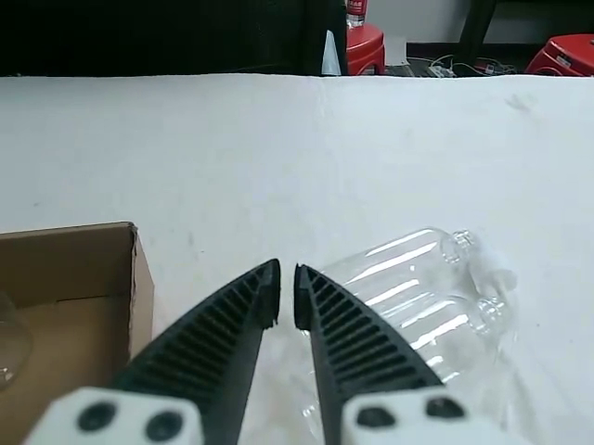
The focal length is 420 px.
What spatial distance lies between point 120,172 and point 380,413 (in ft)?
0.974

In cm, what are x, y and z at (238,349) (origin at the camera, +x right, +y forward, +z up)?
(-1.6, 10.0, -3.0)

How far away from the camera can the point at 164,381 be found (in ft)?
0.282

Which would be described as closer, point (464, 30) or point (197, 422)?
point (197, 422)

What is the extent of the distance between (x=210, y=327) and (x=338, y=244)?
0.178m

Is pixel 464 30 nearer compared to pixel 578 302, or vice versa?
pixel 578 302

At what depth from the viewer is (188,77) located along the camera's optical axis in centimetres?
43.7

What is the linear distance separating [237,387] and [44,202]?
10.13 inches

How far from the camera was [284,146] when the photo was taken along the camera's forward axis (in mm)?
352

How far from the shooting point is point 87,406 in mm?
72

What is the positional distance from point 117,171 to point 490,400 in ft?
0.950

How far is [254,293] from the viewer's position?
122mm

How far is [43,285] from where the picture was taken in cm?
22.1

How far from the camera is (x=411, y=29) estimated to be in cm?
180.7

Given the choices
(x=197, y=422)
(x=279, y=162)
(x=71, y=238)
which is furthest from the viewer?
(x=279, y=162)

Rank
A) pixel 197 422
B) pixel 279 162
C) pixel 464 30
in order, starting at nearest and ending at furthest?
pixel 197 422 → pixel 279 162 → pixel 464 30

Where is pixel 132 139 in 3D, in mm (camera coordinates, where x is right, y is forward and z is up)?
(-144, 351, 70)

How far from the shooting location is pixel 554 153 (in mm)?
368

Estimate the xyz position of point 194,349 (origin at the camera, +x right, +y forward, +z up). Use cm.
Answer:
(-2.5, 9.6, -2.9)

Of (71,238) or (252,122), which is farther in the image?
(252,122)

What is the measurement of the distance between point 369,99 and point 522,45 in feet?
5.570

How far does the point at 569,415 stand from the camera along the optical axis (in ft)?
0.674

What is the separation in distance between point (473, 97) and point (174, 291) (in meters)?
0.354
